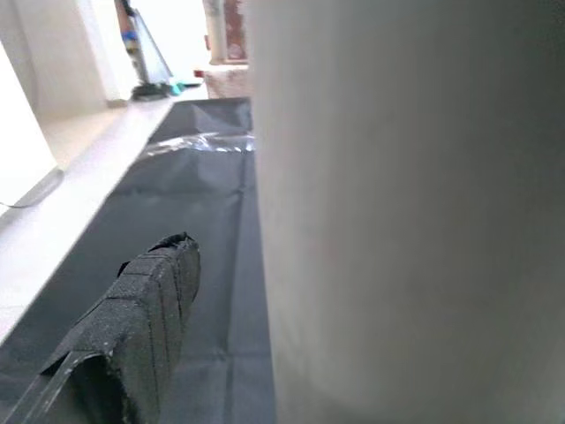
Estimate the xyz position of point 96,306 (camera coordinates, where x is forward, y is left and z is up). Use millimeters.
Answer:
(69, 36, -19)

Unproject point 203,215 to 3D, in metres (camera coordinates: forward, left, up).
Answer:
(0.338, 0.076, -0.006)

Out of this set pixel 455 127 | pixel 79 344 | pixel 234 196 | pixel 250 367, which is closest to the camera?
pixel 455 127

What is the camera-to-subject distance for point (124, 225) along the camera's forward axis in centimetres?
33.2

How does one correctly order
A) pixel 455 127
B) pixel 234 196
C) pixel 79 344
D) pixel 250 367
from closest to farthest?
pixel 455 127 → pixel 79 344 → pixel 250 367 → pixel 234 196

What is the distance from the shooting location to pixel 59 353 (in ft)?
0.20

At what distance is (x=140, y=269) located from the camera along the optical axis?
7.8 centimetres

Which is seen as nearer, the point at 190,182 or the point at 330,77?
the point at 330,77

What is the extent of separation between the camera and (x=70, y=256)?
301 millimetres

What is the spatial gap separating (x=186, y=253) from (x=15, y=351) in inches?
8.18

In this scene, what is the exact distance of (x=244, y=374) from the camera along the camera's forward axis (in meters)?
0.20

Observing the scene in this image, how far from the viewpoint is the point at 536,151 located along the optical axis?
0.03 m

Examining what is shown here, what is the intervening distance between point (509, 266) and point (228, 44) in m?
0.99

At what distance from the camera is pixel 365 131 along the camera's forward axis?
0.05 metres

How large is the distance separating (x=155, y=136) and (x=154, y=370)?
1.626 feet

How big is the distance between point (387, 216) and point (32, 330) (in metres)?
0.28

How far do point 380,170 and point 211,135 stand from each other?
49.1 centimetres

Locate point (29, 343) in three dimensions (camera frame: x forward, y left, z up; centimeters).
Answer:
(22.8, 16.2, -8.5)

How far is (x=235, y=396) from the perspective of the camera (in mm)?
192

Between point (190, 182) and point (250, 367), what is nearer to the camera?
point (250, 367)

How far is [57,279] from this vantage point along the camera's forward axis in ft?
0.91
